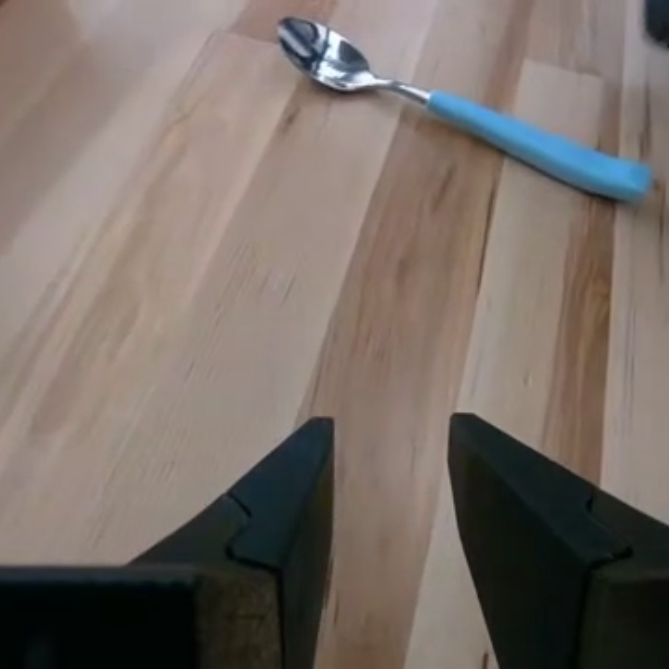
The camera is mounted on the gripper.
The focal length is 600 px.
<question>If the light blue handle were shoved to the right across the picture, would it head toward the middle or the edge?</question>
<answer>the edge</answer>
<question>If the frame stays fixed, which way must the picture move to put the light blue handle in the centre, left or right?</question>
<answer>left</answer>
